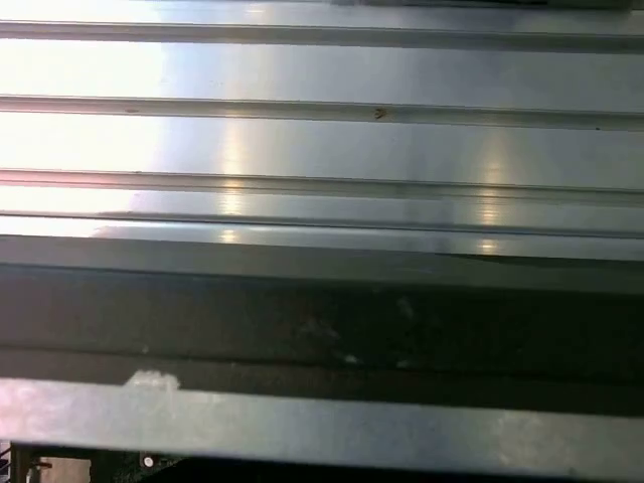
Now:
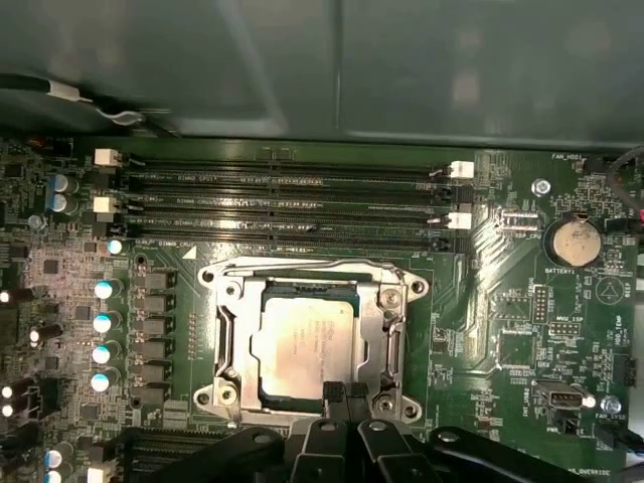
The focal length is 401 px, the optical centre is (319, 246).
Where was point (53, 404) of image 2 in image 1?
out of view
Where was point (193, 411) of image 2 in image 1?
out of view
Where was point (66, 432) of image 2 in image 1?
out of view
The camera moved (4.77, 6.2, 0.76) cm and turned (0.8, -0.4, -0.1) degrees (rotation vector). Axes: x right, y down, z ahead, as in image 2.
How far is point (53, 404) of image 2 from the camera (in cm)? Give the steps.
Same point in image 1: out of view, so can't triangulate
Estimated depth ≈ 18.2 cm
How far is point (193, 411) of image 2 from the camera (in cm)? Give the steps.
Same point in image 1: out of view, so can't triangulate
Estimated depth ≈ 18.2 cm
